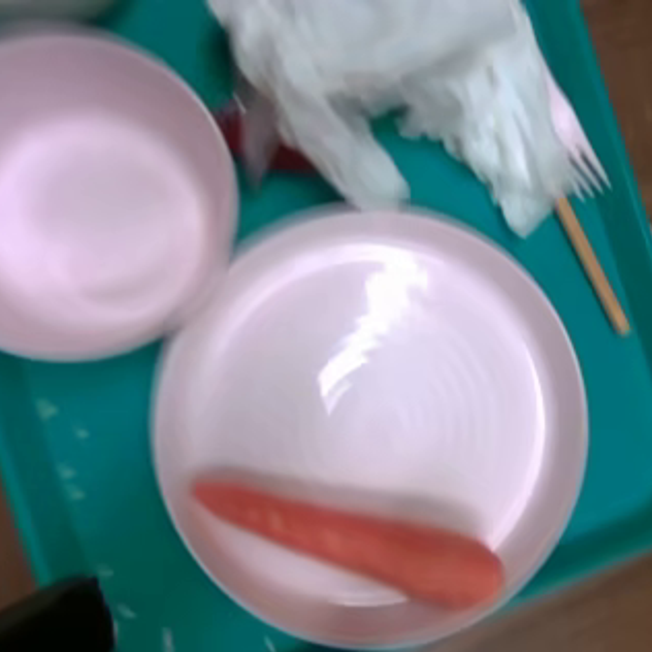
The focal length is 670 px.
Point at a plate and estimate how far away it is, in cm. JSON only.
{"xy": [370, 380], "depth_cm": 30.5}
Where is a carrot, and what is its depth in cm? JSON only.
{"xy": [434, 564], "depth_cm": 27.8}
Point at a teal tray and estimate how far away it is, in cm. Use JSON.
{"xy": [62, 411], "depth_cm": 27.9}
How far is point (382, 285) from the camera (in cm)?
30.5
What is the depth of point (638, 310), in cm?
33.5
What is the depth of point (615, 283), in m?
0.336
